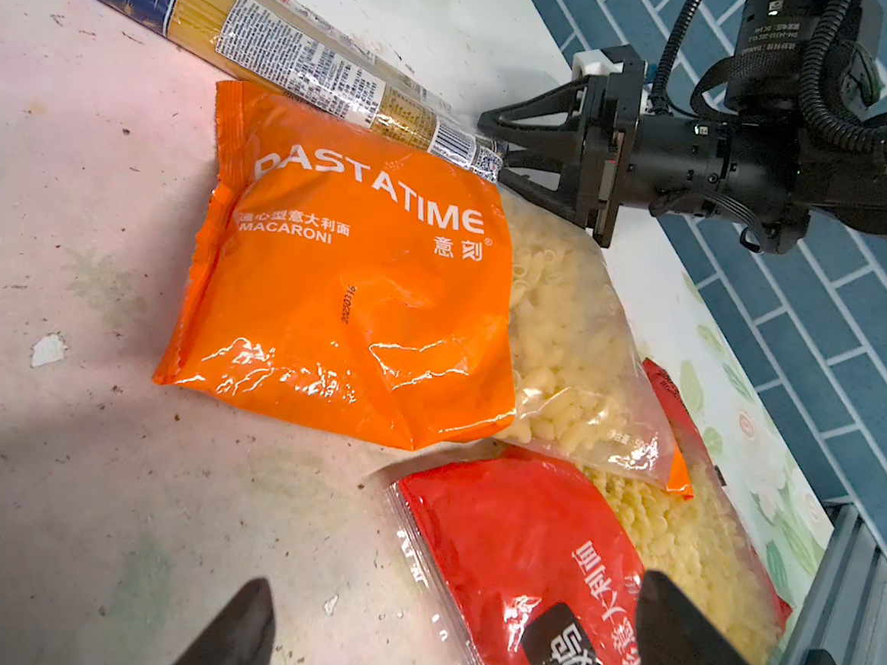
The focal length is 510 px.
<question>Horizontally in the photo, is the path from the orange bag at <346, 334> to the red spaghetti pack to the right or to the left?</question>
<answer>right</answer>
<question>Judging by the image, which way, down or up, should the orange bag at <346, 334> go to reach the red spaghetti pack?</question>
<answer>down</answer>
<question>In terms of width, is the orange bag at <346, 334> larger than 60 mm? Write 1 for yes and 0 for no.</question>
<answer>1</answer>
